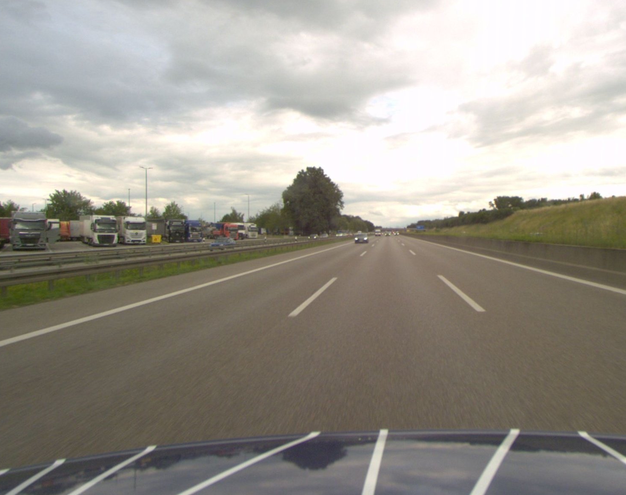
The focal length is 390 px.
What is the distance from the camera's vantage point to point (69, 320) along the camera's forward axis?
910 centimetres

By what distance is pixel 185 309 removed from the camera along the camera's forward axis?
9678mm

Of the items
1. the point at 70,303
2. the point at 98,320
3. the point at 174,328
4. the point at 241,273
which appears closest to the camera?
the point at 174,328

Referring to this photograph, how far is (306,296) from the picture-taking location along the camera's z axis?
1050 cm

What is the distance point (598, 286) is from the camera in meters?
9.24

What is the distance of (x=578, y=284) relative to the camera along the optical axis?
972cm

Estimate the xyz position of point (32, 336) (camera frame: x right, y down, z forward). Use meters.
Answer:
(-4.74, 1.53, 7.88)

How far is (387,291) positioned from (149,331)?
5671mm

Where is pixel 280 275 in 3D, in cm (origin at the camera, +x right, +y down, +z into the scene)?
(-109, 109, 1576)

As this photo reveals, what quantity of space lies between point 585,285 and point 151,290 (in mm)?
12957

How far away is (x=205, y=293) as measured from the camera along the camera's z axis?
39.5 feet

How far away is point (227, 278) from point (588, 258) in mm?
12678

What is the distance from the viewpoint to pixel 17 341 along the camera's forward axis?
24.6ft

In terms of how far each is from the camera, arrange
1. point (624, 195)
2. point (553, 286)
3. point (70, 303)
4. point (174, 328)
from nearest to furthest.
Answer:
point (174, 328)
point (553, 286)
point (70, 303)
point (624, 195)

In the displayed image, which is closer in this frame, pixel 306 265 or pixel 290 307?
pixel 290 307

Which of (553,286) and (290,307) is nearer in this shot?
(290,307)

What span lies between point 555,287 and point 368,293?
514 cm

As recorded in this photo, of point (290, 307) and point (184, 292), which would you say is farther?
point (184, 292)

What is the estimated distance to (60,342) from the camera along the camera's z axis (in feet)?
23.9

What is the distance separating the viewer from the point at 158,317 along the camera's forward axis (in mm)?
8853

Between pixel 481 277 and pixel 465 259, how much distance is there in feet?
24.3

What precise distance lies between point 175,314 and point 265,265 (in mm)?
12524

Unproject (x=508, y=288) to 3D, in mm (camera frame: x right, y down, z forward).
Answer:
(5375, 1137, 9792)
